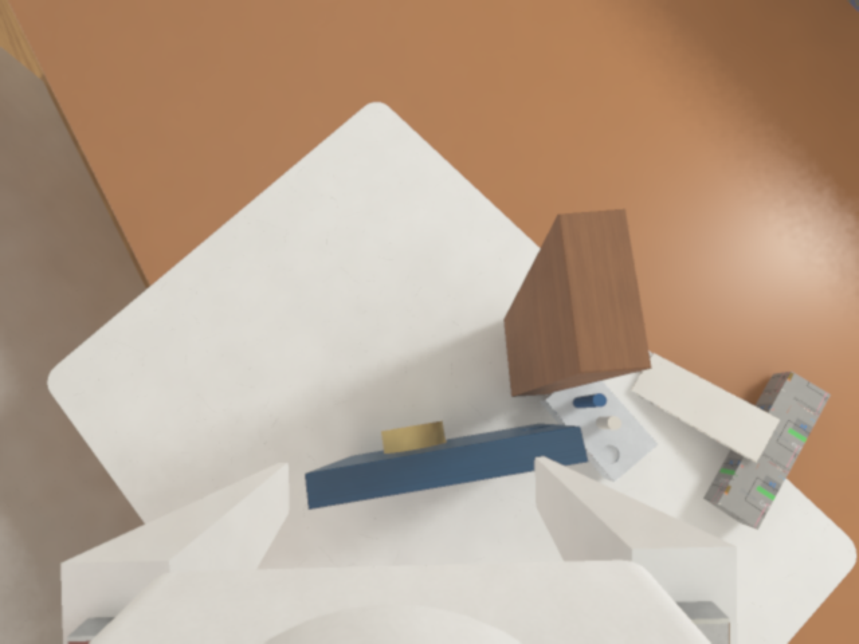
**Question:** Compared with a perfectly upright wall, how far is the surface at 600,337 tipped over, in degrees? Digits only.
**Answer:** 90

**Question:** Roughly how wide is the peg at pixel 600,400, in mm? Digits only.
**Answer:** 10

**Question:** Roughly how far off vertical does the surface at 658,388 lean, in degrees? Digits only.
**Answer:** 77

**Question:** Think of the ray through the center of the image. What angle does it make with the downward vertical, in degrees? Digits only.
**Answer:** 12

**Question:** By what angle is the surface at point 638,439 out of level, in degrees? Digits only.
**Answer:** 0

